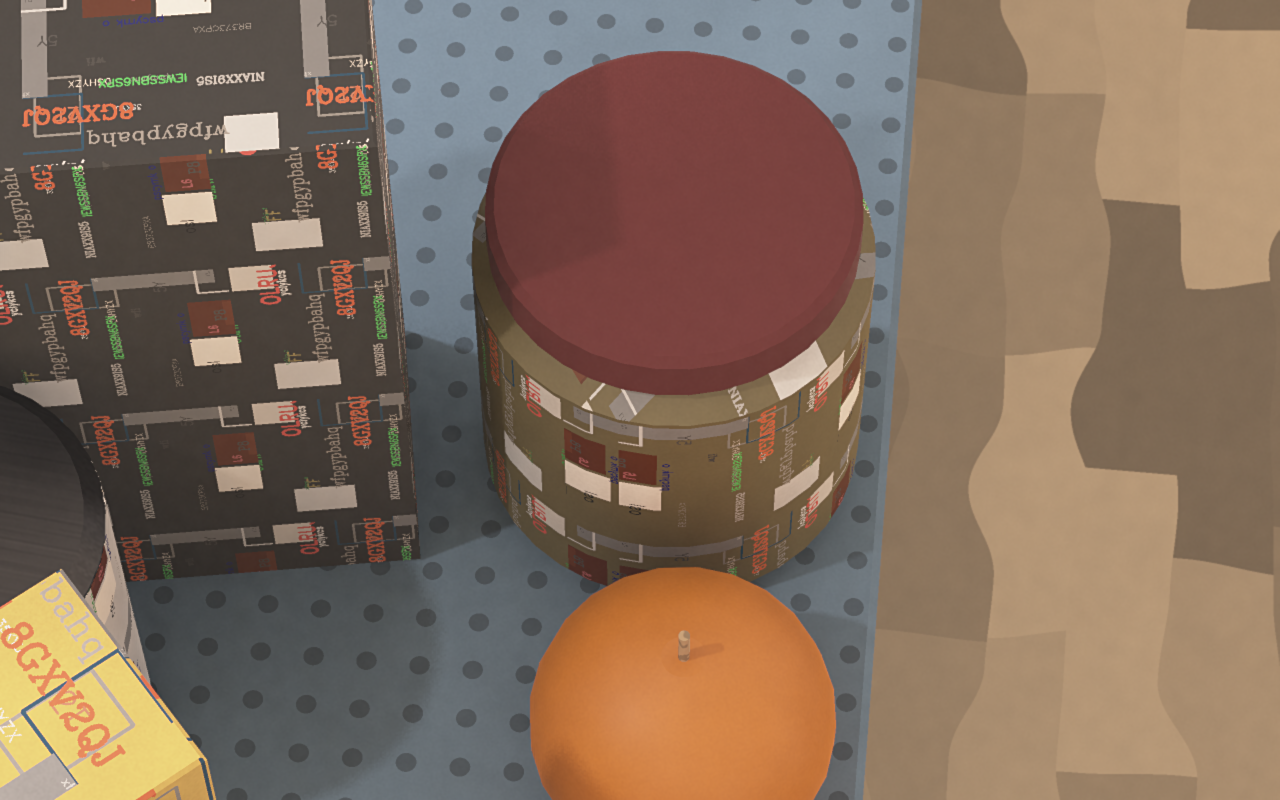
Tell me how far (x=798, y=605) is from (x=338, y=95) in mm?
203

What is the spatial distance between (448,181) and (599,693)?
18.4 centimetres

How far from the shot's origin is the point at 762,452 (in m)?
0.862

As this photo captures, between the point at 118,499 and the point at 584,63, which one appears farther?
the point at 584,63

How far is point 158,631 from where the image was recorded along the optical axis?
91.4 cm

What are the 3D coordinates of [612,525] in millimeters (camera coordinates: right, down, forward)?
(-6, 29, 886)

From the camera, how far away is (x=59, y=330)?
2.691 feet

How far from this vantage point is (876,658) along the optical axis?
70.73 inches

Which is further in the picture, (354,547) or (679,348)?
(354,547)

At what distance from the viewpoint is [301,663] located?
35.83 inches

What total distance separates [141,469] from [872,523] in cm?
17.6

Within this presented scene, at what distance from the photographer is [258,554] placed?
35.98 inches

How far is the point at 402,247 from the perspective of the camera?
96.8cm

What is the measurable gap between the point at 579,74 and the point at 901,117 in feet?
0.478

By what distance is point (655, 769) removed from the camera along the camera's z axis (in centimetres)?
83.6

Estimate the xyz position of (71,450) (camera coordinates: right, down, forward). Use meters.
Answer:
(-0.119, 0.011, 0.814)

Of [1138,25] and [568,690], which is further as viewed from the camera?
[1138,25]

